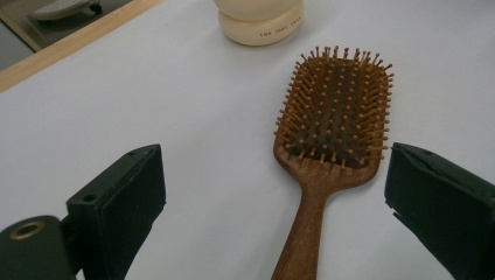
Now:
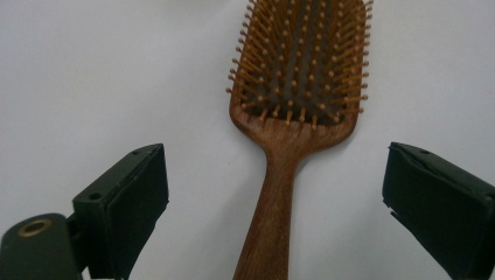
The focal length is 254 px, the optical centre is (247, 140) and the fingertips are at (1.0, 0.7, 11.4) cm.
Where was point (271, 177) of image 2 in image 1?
[305, 205]
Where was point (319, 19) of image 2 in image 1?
[350, 85]
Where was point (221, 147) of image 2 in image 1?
[263, 179]
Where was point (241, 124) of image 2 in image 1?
[282, 160]
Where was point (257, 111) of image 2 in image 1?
[296, 152]
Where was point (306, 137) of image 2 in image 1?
[335, 175]
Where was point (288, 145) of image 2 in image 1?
[321, 180]
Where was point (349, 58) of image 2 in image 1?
[373, 116]
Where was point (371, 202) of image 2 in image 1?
[390, 235]
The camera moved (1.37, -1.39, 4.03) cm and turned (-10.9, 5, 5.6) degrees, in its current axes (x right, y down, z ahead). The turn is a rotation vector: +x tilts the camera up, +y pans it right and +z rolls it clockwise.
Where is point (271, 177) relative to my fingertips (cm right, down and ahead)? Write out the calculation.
Match in image 1: (305, 205)
Lens distortion: small
Corrected for the turn = (305, 205) rotated by (10.9, -5, -5.6) degrees = (284, 150)
Shift in y = 150 - 177 = -27 px
Pixels from centre = 150 - 140 = 10 px
Depth = (focal length * move down - pixels from centre * move ahead) / shift = (254 * (-1.39) - 10 * 4.03) / (-27) = (-353.06 - 40.3) / (-27) = -393.36 / (-27) = 14.6 cm
Right of the camera = (x - centre x) * depth / focal length = (271 - 247) * 14.6 / 254 = 1.4 cm
Down from the camera = (y - centre y) * depth / focal length = (177 - 140) * 14.6 / 254 = 2.1 cm
Offset = (right, down, depth) - fingertips = (1.4, 2.1, 14.6) - (1.0, 0.7, 11.4) = (0.4, 1.4, 3.2) cm
Between the fingers? no
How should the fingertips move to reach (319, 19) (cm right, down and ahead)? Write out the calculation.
Match in image 1: (350, 85)
Lens distortion: small
Corrected for the turn = (350, 85) rotated by (10.9, -5, -5.6) degrees = (322, 25)
Shift in y = 25 - 19 = 6 px, too small to triangulate
Estimated depth ≈ 16.9 cm
Right of the camera = (x - centre x) * depth / focal length = (319 - 247) * 16.9 / 254 = 4.8 cm
Down from the camera = (y - centre y) * depth / focal length = (19 - 140) * 16.9 / 254 = -8.1 cm
Offset = (right, down, depth) - fingertips = (4.8, -8.1, 16.9) - (1.0, 0.7, 11.4) = (3.8, -8.8, 5.5) cm
Between the fingers? no
